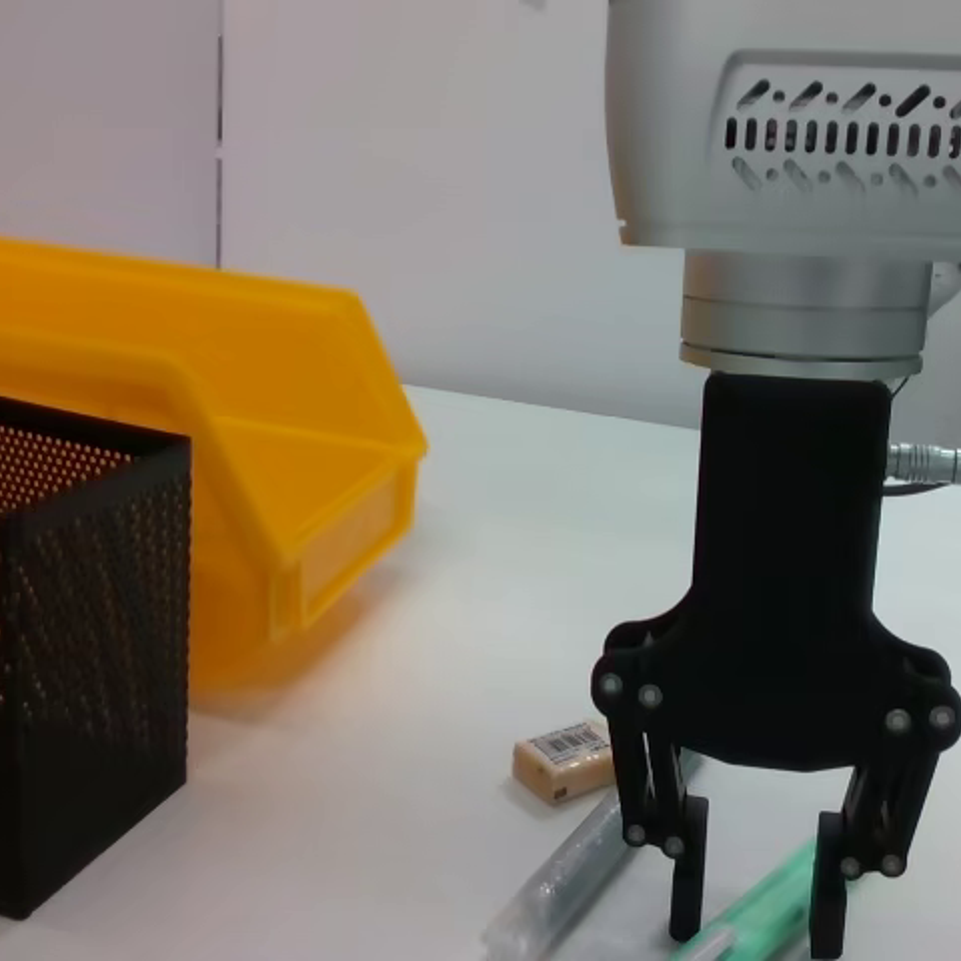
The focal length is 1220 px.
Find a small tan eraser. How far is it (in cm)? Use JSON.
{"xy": [563, 759], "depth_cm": 37.8}
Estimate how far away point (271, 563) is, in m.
0.383
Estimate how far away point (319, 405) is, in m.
0.505
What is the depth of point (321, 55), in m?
0.792
